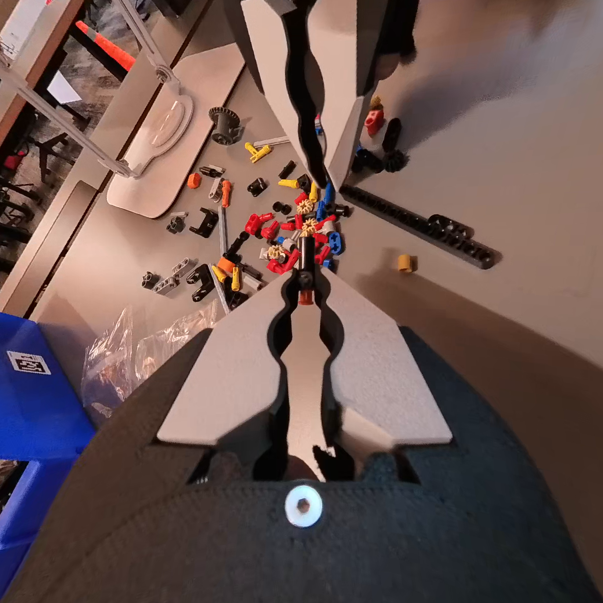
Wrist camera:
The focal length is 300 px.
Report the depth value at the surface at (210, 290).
243 mm.
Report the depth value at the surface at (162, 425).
66 mm.
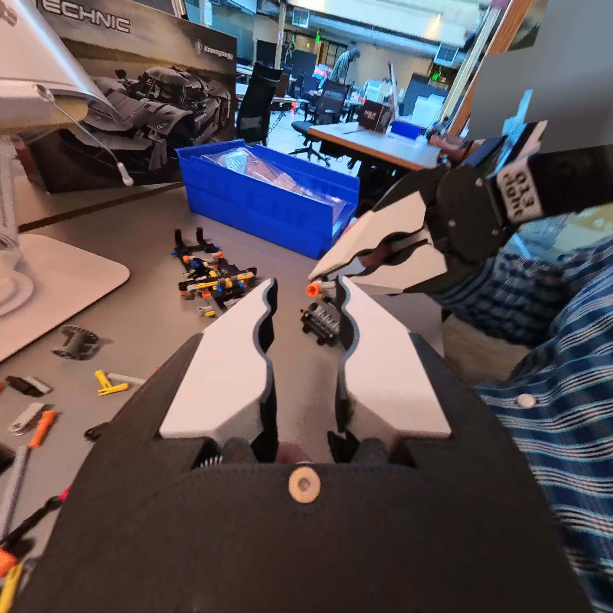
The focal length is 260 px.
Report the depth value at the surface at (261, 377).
76 mm.
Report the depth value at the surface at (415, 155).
1594 mm.
